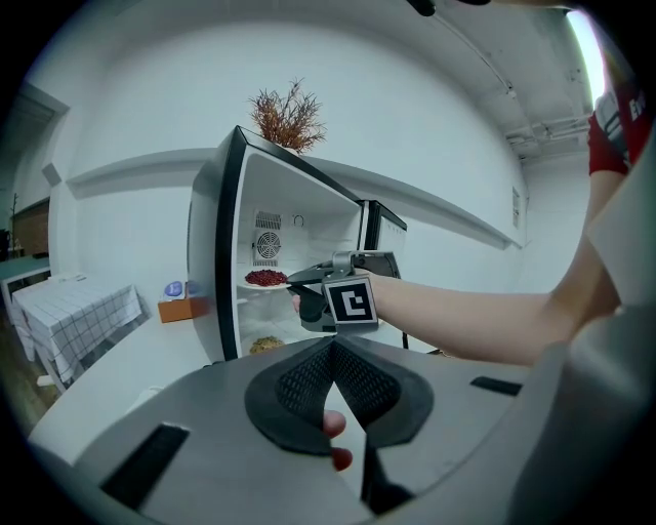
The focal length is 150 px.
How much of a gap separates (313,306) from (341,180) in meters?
0.843

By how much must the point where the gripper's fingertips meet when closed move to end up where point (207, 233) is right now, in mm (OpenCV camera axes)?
(-190, -94, 85)

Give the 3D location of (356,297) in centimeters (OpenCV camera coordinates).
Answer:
(2.8, 4.0, 16.0)

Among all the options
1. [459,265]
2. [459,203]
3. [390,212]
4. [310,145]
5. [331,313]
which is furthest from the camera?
[459,265]

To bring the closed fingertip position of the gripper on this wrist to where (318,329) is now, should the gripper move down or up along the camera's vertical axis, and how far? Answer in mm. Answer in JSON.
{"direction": "down", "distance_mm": 38}

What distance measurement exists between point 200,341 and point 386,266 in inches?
21.35

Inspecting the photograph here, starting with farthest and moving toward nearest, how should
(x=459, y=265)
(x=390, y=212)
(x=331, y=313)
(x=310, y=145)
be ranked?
(x=459, y=265), (x=390, y=212), (x=310, y=145), (x=331, y=313)

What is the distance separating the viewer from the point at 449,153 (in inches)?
33.35

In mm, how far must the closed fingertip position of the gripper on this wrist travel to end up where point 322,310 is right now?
94

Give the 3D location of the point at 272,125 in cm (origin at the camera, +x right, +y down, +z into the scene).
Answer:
(-14.1, -33.0, 29.5)

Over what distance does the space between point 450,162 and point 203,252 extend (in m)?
1.463

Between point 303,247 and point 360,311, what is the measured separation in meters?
0.459

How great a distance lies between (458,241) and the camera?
3.903 feet

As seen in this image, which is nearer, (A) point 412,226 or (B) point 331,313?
(B) point 331,313

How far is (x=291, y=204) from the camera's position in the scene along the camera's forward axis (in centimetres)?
45.5

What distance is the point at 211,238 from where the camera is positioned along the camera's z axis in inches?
7.12

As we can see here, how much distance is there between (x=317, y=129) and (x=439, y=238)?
3.967 feet

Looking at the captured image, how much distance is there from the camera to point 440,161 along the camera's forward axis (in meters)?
0.832

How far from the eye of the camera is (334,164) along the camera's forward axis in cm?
70.8

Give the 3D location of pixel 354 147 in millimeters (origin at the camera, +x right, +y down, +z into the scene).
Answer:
(126, -584, 689)

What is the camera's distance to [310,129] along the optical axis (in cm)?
36.6

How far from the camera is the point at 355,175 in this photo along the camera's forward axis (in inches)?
31.90

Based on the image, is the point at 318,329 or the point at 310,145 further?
the point at 310,145

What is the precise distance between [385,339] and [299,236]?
0.518 meters

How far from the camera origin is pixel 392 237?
62.2 cm

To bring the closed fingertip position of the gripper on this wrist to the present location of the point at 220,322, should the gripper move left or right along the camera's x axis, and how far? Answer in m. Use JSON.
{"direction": "left", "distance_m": 0.162}
